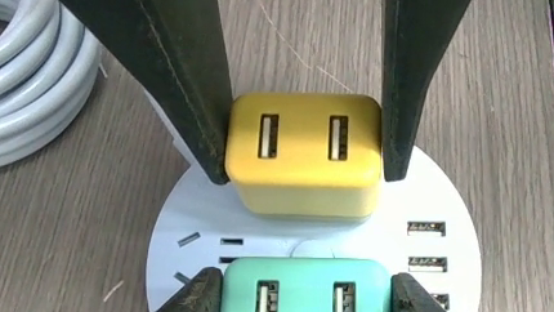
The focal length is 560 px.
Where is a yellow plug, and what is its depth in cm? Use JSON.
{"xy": [302, 155], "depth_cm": 14.1}
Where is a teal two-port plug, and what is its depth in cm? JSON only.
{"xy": [305, 307], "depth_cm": 12.9}
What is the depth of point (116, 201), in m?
0.22
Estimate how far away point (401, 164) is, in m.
0.14
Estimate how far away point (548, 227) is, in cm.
22.3
